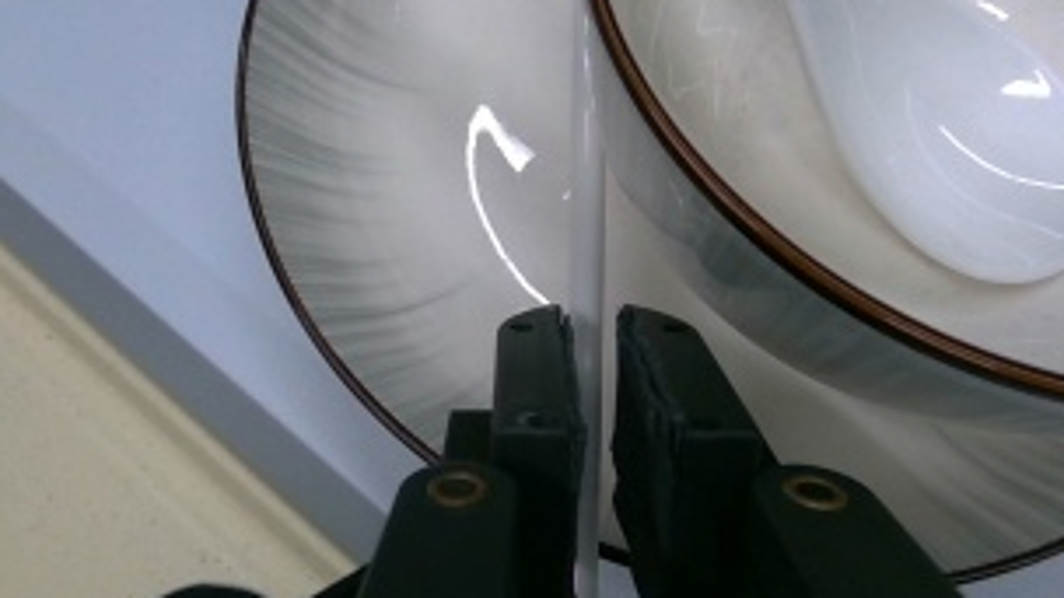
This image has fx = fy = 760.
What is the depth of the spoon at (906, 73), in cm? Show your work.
True size ≈ 3.6 cm
Opposite edges: (839, 141), (973, 8)
Size in pixels = √((973 − 839)² + (141 − 8)²) = 189 px
Distance = focal length × true size / size in pixels = 760 × 3.6 / 189 = 14.5 cm
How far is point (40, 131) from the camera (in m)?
0.163
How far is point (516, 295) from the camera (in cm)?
14.2
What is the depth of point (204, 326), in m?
0.149
